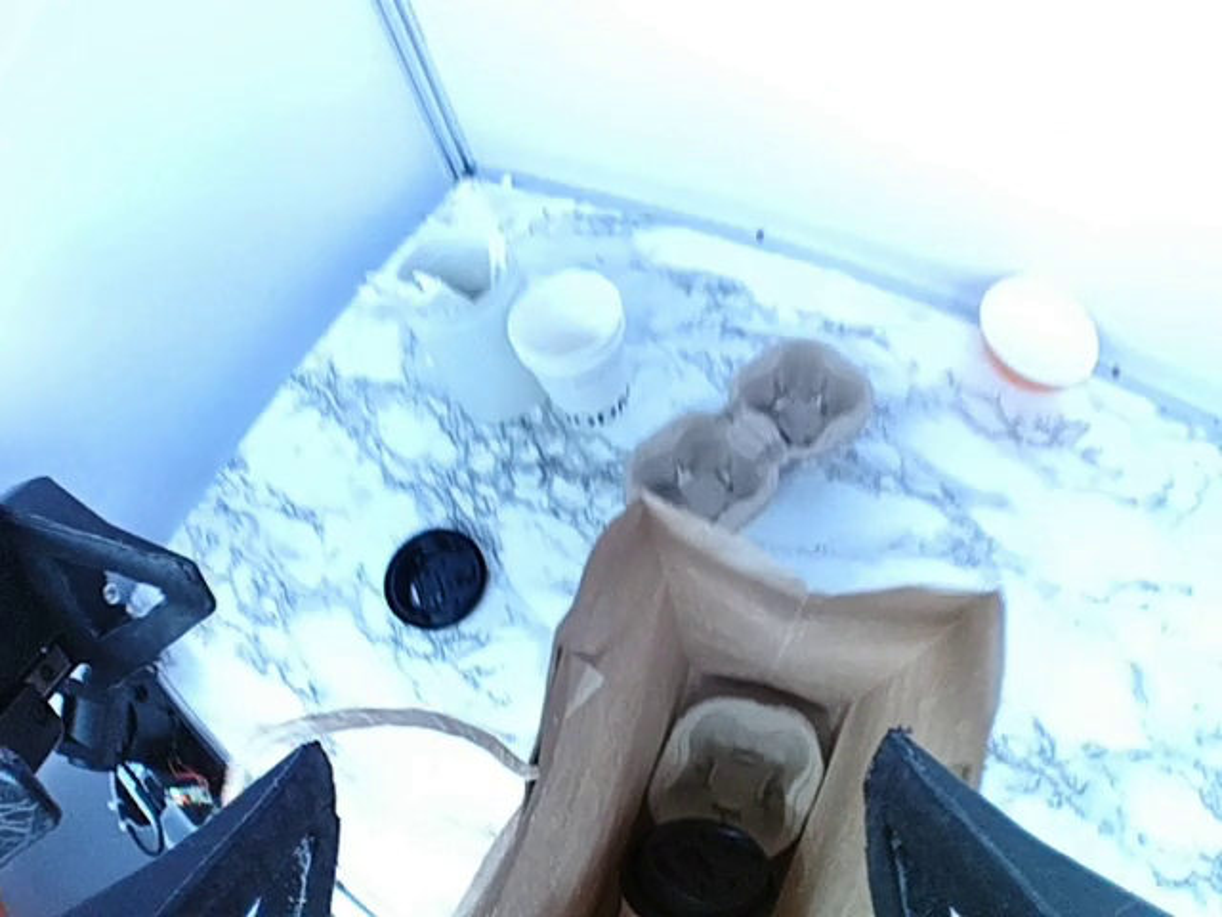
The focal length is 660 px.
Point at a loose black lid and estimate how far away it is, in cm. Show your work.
Position in the image: (436, 577)
Edge pixels: (436, 528), (436, 629)
Span in the image = 629 - 528 = 101 px
Real span ~ 8.5 cm
Distance = focal length * real span / span in the image = 660 * 8.5 / 101 = 55.5 cm
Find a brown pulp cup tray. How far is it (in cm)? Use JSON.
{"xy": [755, 436], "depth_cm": 49.6}
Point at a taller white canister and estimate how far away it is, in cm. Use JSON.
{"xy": [459, 316], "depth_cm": 48.6}
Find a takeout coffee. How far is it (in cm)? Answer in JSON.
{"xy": [697, 870], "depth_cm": 29.2}
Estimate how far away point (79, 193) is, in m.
0.450
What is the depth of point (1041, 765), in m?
0.370
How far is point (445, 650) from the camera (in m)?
0.513
